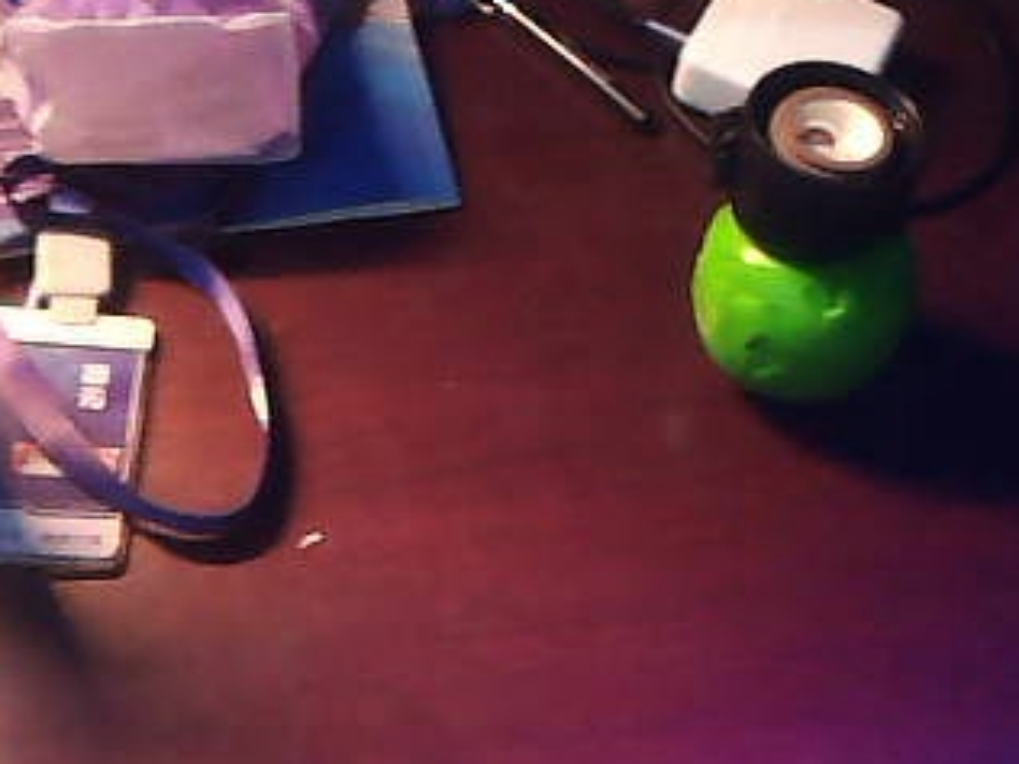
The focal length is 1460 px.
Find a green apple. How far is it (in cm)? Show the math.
Pixel: (804, 301)
Endpoints: (692, 289), (904, 331)
Size in the image = √((904 − 692)² + (331 − 289)²) = 216 px
Actual size ≈ 7.7 cm
Depth = focal length × actual size ÷ size in the image = 1460 × 7.7 ÷ 216 = 52.0 cm
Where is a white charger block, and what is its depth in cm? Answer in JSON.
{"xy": [785, 27], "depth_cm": 63.2}
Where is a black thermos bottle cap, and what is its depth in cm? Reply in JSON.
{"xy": [830, 156], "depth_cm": 47.8}
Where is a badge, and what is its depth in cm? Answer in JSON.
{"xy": [53, 430], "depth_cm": 51.1}
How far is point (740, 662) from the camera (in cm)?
49.8
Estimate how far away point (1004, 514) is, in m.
0.540
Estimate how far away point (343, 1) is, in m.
0.636
